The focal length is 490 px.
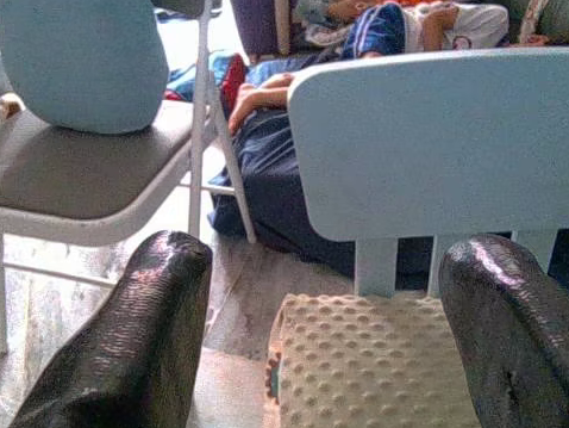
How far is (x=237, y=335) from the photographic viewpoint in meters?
0.975

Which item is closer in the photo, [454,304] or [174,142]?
[454,304]

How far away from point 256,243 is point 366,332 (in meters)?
0.674

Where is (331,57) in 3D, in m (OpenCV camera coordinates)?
(0.126, -0.412, 1.302)

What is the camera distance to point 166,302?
0.073 m

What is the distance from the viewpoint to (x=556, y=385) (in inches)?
2.37

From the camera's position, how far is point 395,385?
433mm

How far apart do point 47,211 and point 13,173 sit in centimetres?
13.2

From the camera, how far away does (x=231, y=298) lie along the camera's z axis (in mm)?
1046

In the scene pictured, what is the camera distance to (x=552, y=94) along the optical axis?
1.486 feet

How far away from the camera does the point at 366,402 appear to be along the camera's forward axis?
1.381 feet

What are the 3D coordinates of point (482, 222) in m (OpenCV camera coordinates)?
(0.214, 0.009, 0.517)

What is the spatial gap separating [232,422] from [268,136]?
578 millimetres

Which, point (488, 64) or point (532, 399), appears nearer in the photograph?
point (532, 399)

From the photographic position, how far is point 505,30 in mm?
1176

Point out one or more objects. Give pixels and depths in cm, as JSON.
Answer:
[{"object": "pillow", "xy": [386, 414], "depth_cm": 41.1}]

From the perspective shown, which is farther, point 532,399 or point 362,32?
point 362,32

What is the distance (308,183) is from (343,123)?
0.225 feet
